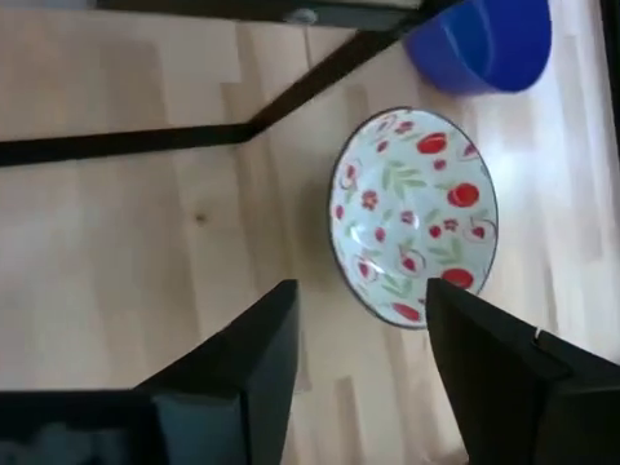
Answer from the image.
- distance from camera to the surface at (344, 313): 268 millimeters
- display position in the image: Display not visible
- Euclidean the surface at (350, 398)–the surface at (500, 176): 215 millimeters
